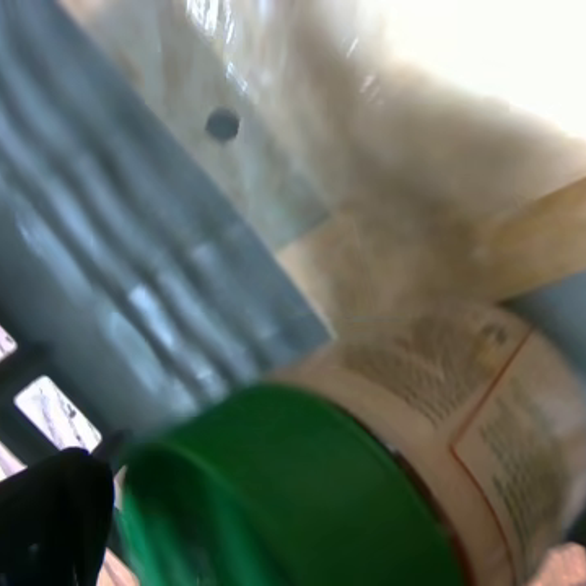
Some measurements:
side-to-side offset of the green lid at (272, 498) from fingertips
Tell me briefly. 0.4 inches to the left, approximately.
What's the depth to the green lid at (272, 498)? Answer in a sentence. I'd estimate 2.8 inches.
